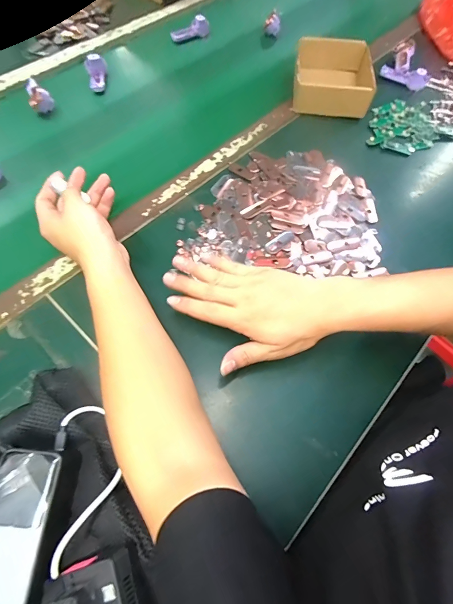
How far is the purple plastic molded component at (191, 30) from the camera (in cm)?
74.0
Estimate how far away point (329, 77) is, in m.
0.603
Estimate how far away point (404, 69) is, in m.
0.663
